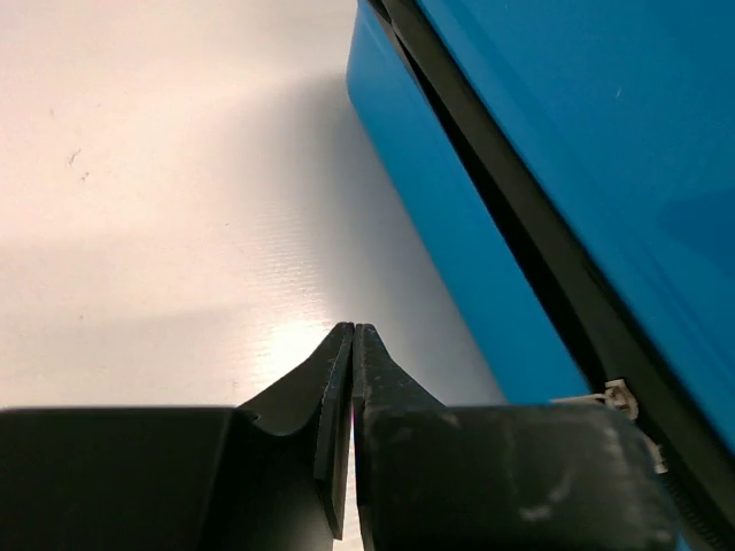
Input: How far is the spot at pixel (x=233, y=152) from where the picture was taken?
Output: 30.0cm
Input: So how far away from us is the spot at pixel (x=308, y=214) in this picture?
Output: 29.3cm
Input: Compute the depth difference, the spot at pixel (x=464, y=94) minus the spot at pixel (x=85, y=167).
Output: -6.7cm
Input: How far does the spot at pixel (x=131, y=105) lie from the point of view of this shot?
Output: 29.7cm
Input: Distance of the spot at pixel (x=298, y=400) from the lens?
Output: 8.3cm
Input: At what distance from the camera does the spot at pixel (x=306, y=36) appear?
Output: 36.8cm
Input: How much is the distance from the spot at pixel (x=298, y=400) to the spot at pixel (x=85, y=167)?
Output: 26.2cm
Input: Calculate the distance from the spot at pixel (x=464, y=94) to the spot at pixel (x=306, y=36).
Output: 22.5cm
